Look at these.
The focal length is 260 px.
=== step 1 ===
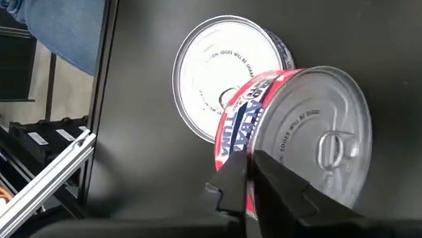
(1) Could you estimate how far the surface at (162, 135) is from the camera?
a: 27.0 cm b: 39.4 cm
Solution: a
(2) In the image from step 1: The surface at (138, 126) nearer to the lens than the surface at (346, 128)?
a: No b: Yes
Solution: a
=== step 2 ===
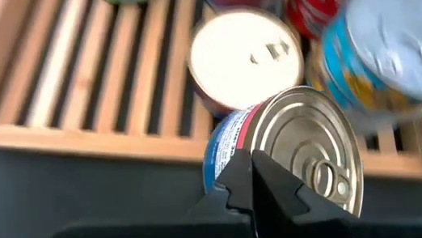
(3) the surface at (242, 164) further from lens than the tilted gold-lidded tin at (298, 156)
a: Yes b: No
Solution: b
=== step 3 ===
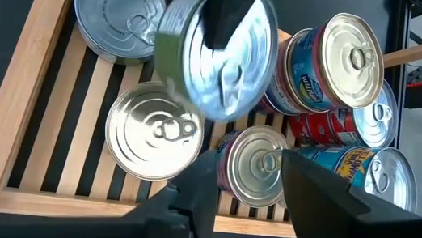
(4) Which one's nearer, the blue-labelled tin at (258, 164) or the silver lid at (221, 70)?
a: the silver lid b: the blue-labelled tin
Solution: a
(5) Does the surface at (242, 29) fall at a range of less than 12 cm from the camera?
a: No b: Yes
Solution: a
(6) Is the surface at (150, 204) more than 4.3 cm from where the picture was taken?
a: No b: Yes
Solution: b
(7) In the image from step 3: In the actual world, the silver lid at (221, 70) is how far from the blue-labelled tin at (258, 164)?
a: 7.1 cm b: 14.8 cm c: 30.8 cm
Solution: b
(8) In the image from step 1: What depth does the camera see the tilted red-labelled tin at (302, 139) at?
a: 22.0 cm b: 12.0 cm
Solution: b
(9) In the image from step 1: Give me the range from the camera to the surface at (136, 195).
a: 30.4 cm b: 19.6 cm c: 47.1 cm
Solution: a
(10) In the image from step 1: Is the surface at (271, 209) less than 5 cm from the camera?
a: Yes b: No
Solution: b
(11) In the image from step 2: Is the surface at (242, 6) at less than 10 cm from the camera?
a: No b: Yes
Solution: a
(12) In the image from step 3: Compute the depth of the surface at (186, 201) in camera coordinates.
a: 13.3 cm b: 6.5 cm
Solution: b
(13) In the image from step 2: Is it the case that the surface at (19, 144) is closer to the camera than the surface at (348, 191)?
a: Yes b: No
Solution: b
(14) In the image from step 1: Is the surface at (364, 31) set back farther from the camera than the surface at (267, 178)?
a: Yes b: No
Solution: a
